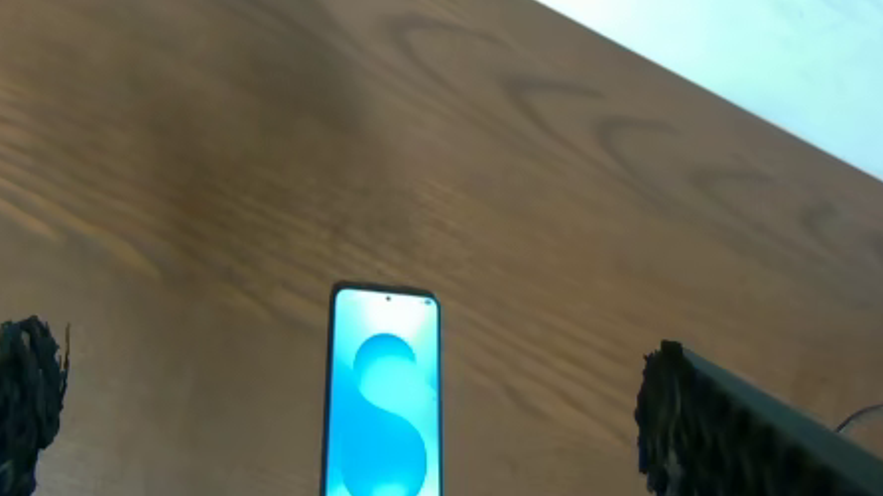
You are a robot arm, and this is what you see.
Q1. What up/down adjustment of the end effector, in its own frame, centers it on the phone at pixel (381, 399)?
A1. Move the gripper 9.4 inches down.

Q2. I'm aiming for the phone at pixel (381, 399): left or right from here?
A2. Right, no doubt.

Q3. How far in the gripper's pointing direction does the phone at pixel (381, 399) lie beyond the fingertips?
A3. Around 8.7 inches forward.

